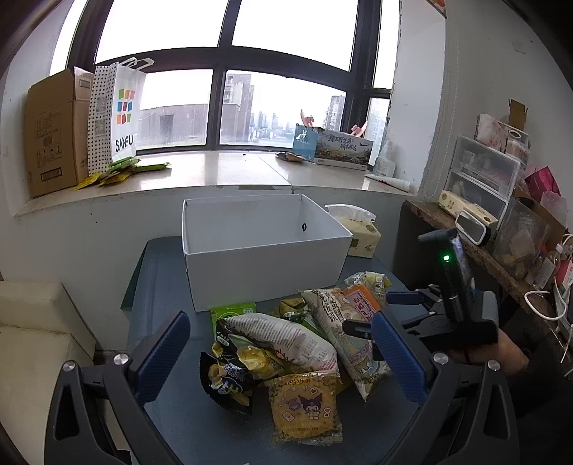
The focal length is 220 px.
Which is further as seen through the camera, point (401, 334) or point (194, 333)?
point (194, 333)

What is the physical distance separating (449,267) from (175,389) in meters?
0.339

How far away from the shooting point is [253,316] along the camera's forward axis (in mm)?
264

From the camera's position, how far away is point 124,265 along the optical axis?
0.500 metres

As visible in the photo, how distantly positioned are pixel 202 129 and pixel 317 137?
1.740ft

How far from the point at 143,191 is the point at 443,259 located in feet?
1.834

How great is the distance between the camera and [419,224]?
845 millimetres

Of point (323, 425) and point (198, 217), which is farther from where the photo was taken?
point (198, 217)

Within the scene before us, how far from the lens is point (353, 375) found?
23.0cm

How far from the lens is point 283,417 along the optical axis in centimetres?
19.8

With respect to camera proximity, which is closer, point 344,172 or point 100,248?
point 100,248

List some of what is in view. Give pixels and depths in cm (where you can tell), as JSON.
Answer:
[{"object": "cardboard box", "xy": [54, 136]}, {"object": "empty white box", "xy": [265, 247], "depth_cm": 31.9}, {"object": "blue-grey table", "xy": [168, 286], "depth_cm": 37.6}, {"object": "black-and-yellow bag", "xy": [229, 376], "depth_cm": 20.4}, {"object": "yellow Kuromi packet", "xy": [304, 408], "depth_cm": 19.7}, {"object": "SANFU bag", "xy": [122, 114], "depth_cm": 53.5}]

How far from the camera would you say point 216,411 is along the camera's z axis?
210mm

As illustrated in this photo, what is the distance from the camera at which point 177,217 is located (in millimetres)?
496

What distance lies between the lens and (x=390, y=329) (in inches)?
3.49

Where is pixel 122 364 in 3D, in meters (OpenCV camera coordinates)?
(-0.059, 0.043, 0.056)

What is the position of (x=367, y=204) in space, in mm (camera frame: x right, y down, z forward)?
(280, -143, 680)

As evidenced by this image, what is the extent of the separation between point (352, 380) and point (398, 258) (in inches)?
31.76
